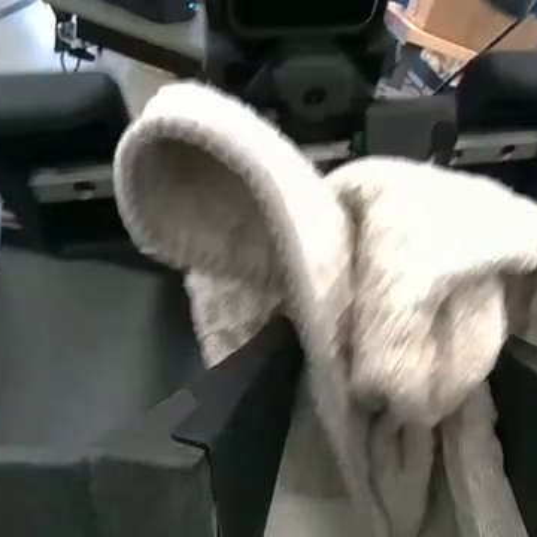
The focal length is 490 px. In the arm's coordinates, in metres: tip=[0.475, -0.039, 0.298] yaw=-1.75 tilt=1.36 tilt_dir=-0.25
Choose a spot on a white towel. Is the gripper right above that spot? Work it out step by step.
White towel: pixel (413, 266)
Where the gripper would land: below the image
Offset right in the image ≈ -0.007 m
Offset up in the image ≈ -0.010 m (measured in the arm's xy plane; from this camera angle, the point appears above the landing spot)
Image right, in the arm's axes = (cos(yaw), sin(yaw)) = (cos(-1.75), sin(-1.75)) = (-0.178, -0.984)
Image up, in the arm's axes = (-sin(yaw), cos(yaw)) = (0.984, -0.178)
Move = offset right × image right + offset up × image up = -0.007 × (-0.178, -0.984) + (-0.010) × (0.984, -0.178) = (-0.009, 0.009) m
New position = tip + move = (0.475, -0.039) + (-0.009, 0.009) = (0.466, -0.030) m
Length of the move = √((-0.009)² + 0.009²) = 0.013 m
Lined up (within 0.02 m)? 0.013 < 0.02, so yes
